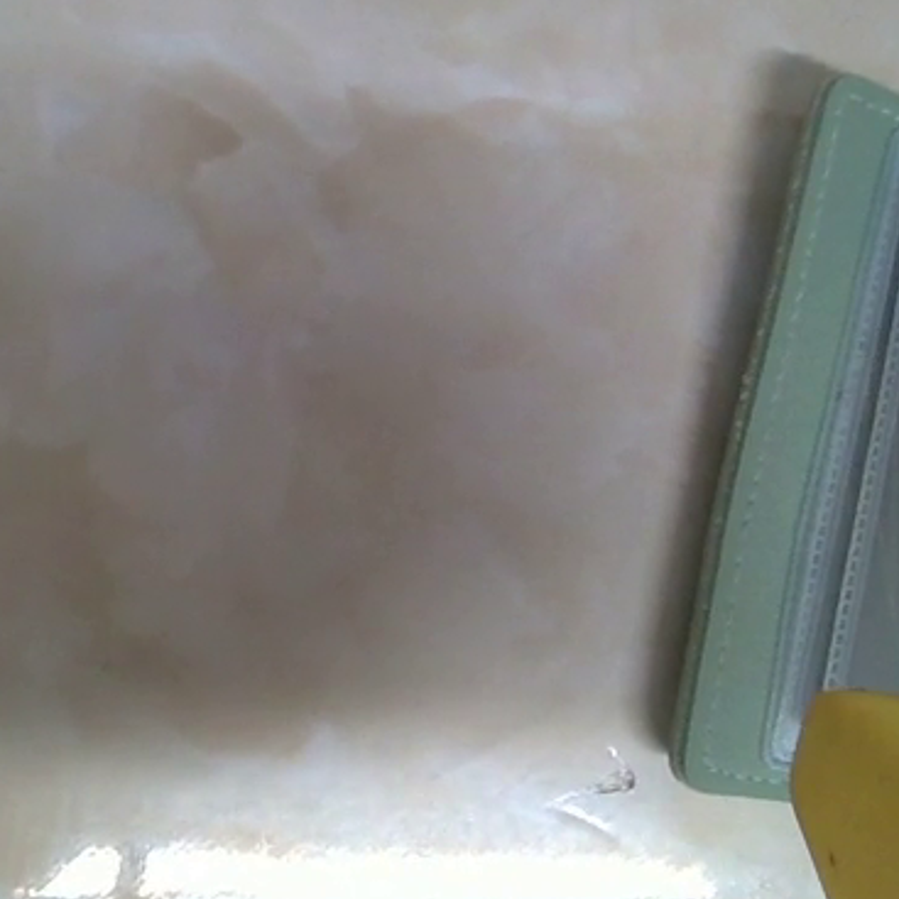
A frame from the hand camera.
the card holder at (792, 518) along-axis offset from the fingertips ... 4.5 centimeters
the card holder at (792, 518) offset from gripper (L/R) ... Right: 6.7 centimeters
